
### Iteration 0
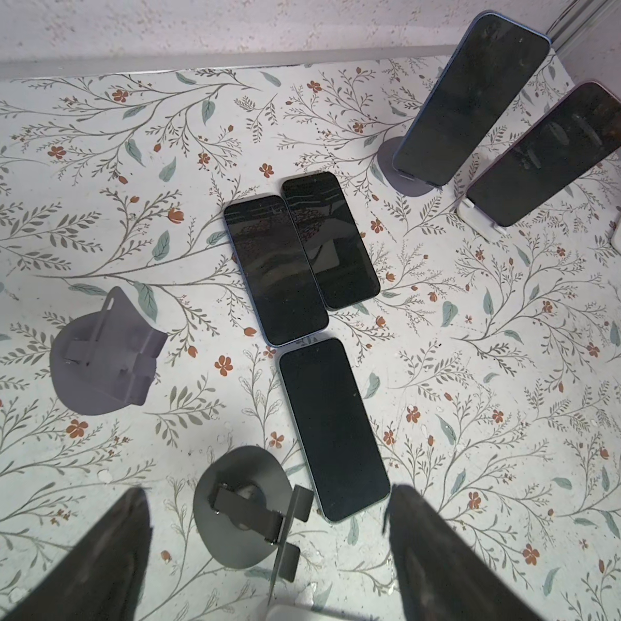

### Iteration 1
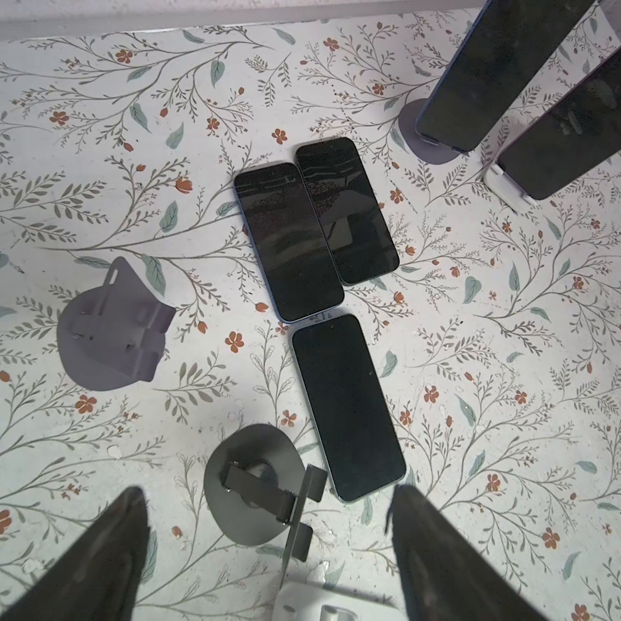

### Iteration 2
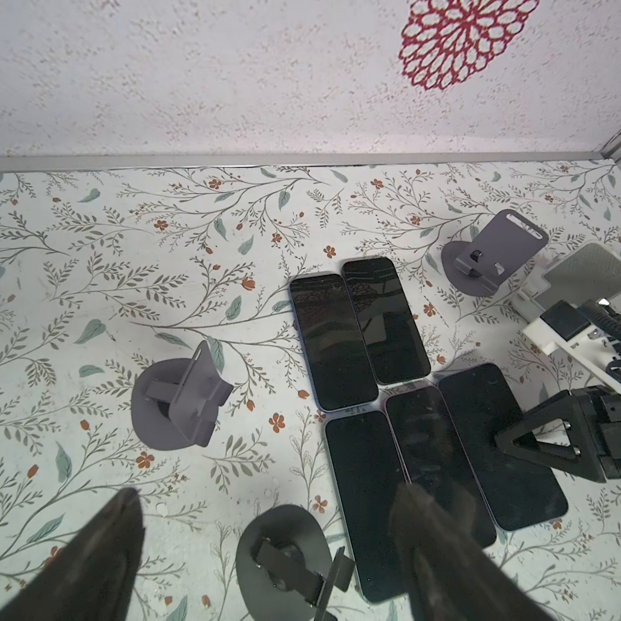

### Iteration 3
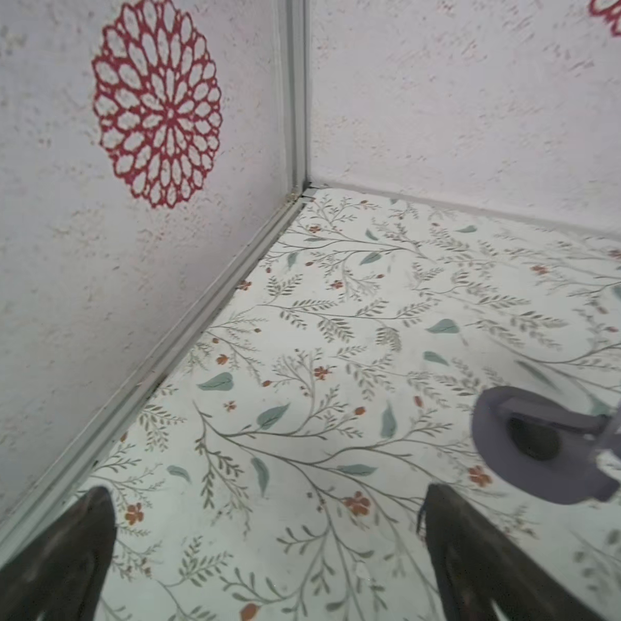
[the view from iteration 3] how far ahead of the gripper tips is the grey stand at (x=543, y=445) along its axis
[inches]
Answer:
4.9
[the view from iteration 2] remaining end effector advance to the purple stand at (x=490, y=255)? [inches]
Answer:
13.0
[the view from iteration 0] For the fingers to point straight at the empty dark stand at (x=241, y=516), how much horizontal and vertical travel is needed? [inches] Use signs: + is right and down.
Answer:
(-0.8, +6.2)
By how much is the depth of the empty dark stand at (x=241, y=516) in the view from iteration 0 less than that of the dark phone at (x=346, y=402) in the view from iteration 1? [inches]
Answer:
2.1
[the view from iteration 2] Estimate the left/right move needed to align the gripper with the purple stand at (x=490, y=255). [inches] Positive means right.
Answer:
+10.4
